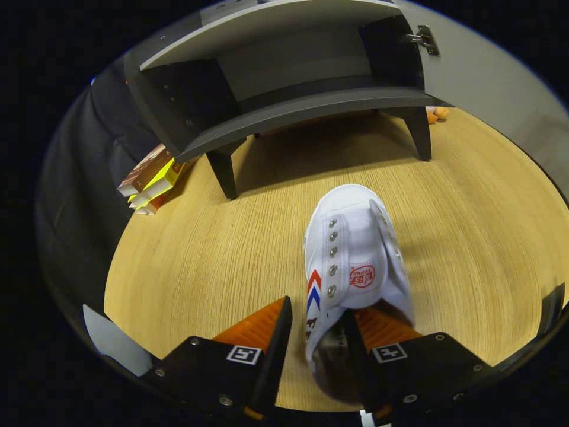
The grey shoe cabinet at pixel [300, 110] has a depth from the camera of 17.5 centimetres.
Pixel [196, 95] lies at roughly 24.4 centimetres from the camera.
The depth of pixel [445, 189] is 17.9 centimetres.
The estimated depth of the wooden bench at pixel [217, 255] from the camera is 25.1 centimetres.
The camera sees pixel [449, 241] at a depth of 14.2 centimetres.
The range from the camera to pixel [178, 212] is 37.0 centimetres.
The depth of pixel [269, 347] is 7.7 centimetres.
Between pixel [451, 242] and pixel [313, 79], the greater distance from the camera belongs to pixel [313, 79].
